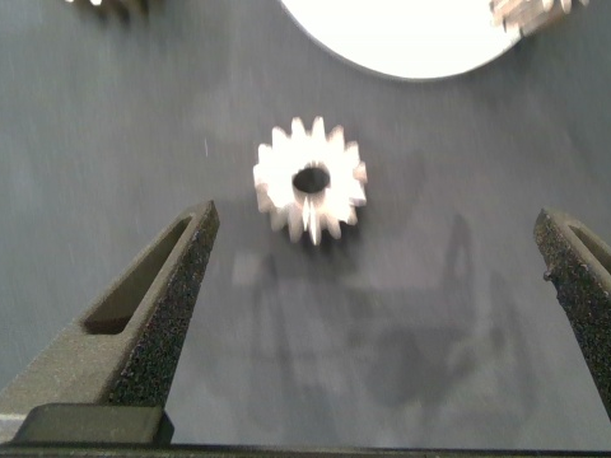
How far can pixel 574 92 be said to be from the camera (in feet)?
0.611

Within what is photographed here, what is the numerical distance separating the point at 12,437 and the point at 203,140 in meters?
0.127

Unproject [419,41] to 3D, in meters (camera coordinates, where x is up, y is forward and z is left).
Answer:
(0.080, 0.172, -0.049)

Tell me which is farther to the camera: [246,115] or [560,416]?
[560,416]

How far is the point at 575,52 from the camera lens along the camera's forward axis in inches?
7.26

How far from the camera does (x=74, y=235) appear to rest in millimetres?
173

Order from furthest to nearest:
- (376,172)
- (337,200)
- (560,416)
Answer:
(560,416) > (376,172) > (337,200)

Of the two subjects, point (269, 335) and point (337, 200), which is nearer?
point (337, 200)

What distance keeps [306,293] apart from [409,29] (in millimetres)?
122

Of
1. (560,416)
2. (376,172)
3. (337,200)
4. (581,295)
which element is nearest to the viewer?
(581,295)

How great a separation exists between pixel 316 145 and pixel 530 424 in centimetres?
17.8

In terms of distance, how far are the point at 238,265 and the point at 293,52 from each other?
0.304ft

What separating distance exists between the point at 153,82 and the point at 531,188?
0.572 feet

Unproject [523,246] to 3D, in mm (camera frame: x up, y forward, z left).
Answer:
(-8, 192, -106)

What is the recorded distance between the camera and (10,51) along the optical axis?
0.540 feet

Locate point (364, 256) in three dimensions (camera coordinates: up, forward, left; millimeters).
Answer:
(-12, 186, -27)

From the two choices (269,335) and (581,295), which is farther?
(269,335)

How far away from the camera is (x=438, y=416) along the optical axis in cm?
19.7

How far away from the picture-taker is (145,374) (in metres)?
0.083

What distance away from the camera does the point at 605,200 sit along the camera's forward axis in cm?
19.3

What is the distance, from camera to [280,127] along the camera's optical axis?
0.176 meters

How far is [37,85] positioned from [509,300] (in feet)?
0.732

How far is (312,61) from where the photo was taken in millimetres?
174
